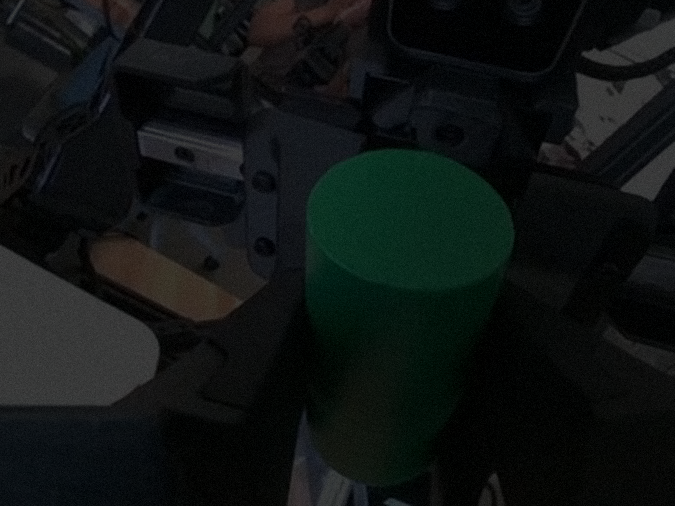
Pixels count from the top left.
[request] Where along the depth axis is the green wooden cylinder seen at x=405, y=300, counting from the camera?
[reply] about 7.6 cm
